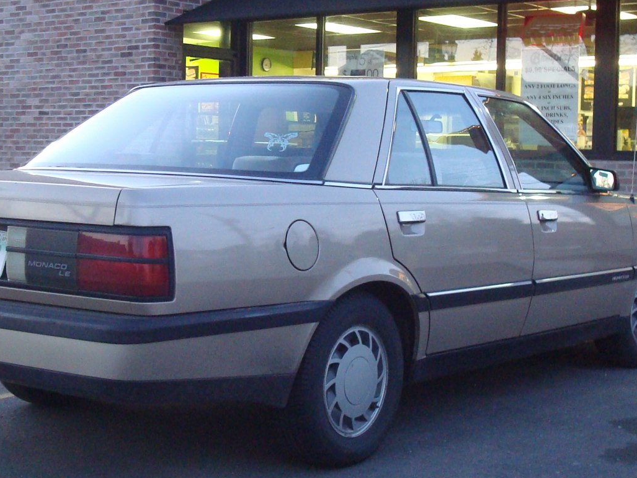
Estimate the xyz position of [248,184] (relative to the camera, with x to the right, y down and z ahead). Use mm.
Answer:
(-264, -207, 4105)

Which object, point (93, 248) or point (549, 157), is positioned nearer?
point (93, 248)

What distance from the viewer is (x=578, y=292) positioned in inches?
225

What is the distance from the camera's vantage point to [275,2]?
516 inches

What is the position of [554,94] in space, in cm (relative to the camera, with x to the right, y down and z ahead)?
(247, -151, 1156)

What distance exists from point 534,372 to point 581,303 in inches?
34.1

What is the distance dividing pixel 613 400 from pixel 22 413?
3035 mm

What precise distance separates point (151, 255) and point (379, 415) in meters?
1.39

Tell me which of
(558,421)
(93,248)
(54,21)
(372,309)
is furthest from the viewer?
(54,21)

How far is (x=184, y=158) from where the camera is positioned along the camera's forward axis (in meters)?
4.64

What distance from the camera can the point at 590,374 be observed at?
6.46 metres

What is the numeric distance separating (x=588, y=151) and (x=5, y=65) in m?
8.37

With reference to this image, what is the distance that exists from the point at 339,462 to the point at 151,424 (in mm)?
1133

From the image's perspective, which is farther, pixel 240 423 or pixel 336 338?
pixel 240 423

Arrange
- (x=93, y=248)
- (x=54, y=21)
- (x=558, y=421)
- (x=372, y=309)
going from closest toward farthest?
(x=93, y=248), (x=372, y=309), (x=558, y=421), (x=54, y=21)

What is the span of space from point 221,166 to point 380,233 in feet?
2.36

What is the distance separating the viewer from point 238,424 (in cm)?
512

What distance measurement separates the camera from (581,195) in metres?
5.94

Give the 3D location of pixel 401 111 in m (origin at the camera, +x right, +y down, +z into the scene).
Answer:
(0.37, -0.57, 4.90)

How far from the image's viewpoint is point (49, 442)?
4.72 metres

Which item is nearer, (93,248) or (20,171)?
(93,248)

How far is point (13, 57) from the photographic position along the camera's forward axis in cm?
1511

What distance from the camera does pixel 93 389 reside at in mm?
3629
